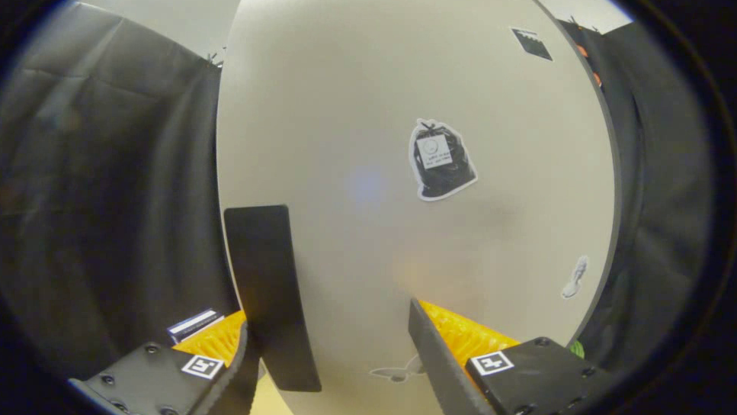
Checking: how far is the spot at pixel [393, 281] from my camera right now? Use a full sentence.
From the viewpoint of this photo, the spot at pixel [393, 281] is 14.3 centimetres away.
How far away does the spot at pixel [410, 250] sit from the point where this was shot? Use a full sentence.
In this image, the depth of the spot at pixel [410, 250] is roughly 14.3 centimetres.
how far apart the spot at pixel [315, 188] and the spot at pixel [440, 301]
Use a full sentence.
The spot at pixel [315, 188] and the spot at pixel [440, 301] are 11.2 centimetres apart.
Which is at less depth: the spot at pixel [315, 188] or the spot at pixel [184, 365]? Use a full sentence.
Of the spot at pixel [184, 365] and the spot at pixel [315, 188], the one nearer the lens is the spot at pixel [184, 365].
